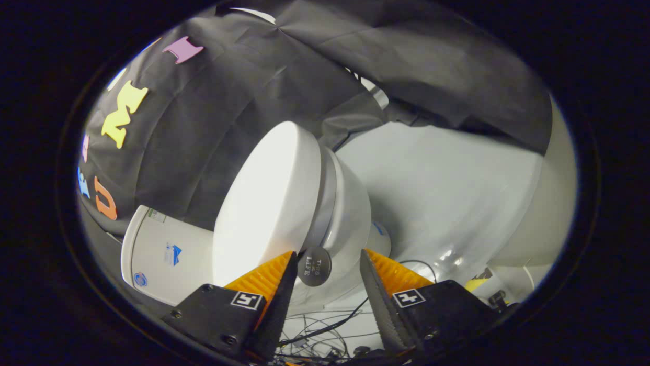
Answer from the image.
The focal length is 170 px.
Prompt: How far off is point (471, 209) from whoever took this picture in inches?
Response: Measured from the camera, point (471, 209) is 11.0in away.

Prompt: How much distance separates the camera from point (202, 134) in inches?
Response: From the lens, point (202, 134) is about 27.6in away.

Prompt: distance from camera to point (249, 96) in inches?
Response: The range from the camera to point (249, 96) is 28.5in.

